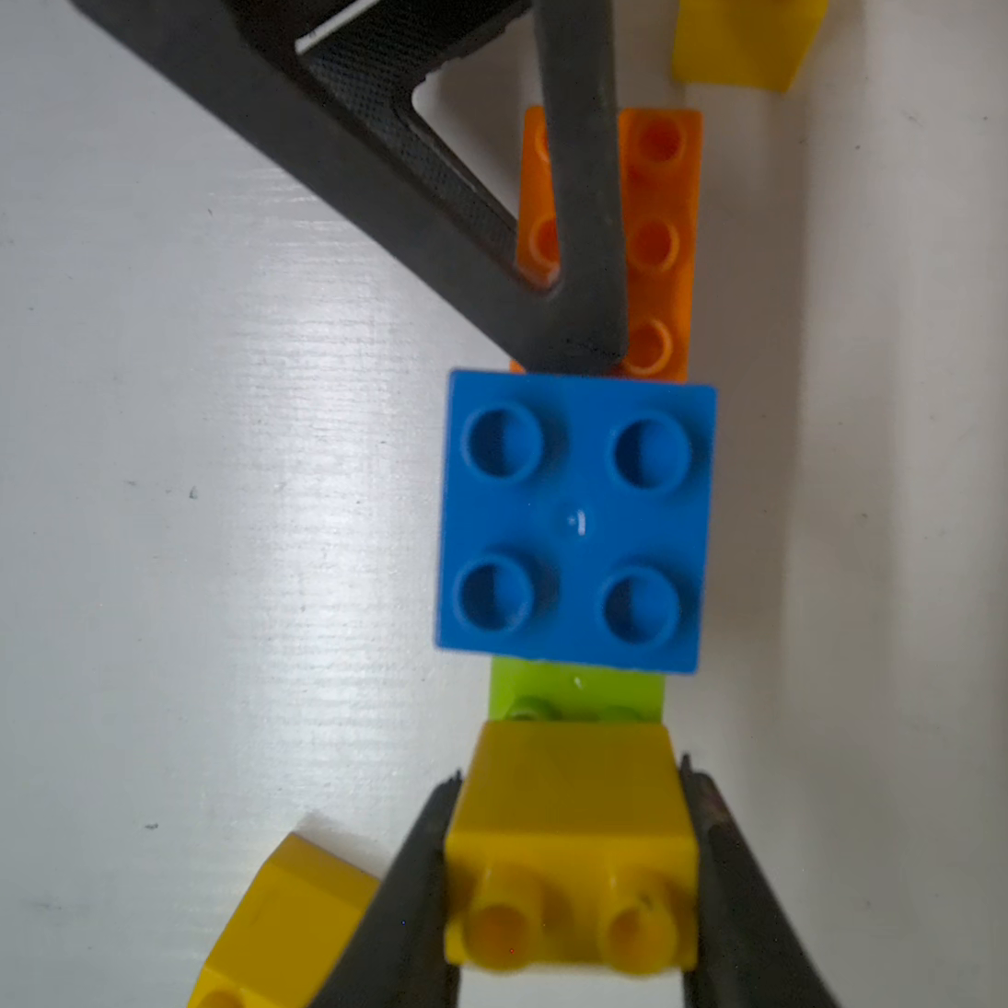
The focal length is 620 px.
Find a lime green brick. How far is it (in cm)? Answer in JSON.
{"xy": [536, 689], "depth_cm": 10.4}
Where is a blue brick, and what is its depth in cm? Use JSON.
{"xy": [578, 459], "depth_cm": 7.7}
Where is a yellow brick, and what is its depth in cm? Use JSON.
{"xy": [573, 847], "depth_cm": 7.4}
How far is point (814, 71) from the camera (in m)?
0.159
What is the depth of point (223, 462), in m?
0.174
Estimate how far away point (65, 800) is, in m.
0.181
